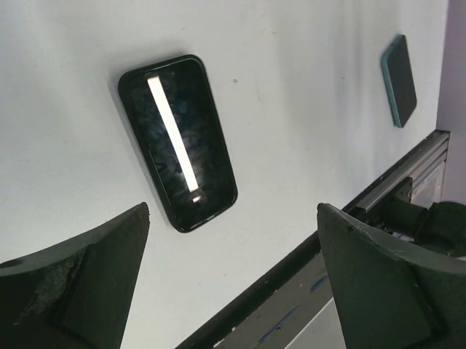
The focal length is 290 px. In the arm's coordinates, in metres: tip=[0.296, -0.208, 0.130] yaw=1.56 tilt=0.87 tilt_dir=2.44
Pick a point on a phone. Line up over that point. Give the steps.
Phone: pixel (165, 96)
Spot straight below the gripper: (152, 171)
Error right in the image: about 0.014 m
Error up in the image: about 0.061 m
Image right, in the arm's axes = (cos(yaw), sin(yaw)) = (cos(1.56), sin(1.56)) = (0.011, 1.000)
Image up, in the arm's axes = (-sin(yaw), cos(yaw)) = (-1.000, 0.011)
Move = error right * image right + error up * image up = 0.014 * (0.011, 1.000) + 0.061 * (-1.000, 0.011) = (-0.061, 0.015) m
New position = tip + move = (0.296, -0.208) + (-0.061, 0.015) = (0.235, -0.193) m
Length of the move = sqrt((-0.061)^2 + 0.015^2) = 0.063 m
Lined up already (within 0.02 m)? 0.063 >= 0.02, so no
